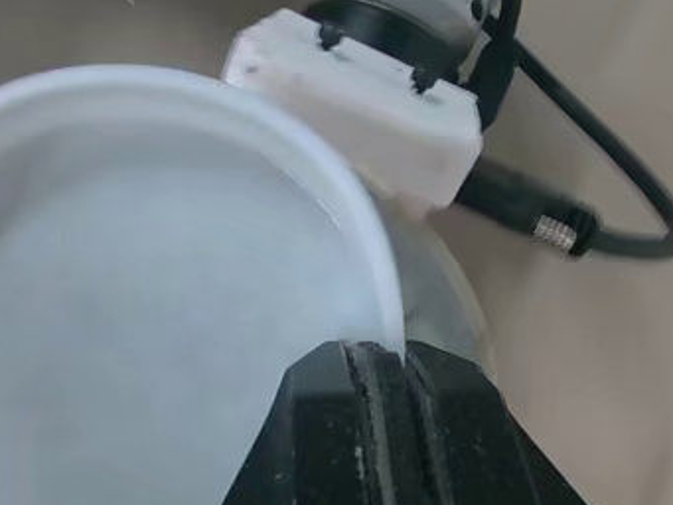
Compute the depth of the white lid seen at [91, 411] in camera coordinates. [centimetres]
approximately 10.7 centimetres
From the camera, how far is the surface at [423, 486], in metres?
approximately 0.064 metres
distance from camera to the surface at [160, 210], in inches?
approximately 4.3 inches
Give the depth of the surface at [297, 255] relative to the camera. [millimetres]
approximately 106 millimetres
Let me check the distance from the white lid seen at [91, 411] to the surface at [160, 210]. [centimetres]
approximately 3.0 centimetres
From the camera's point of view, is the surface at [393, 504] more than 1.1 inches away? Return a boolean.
true
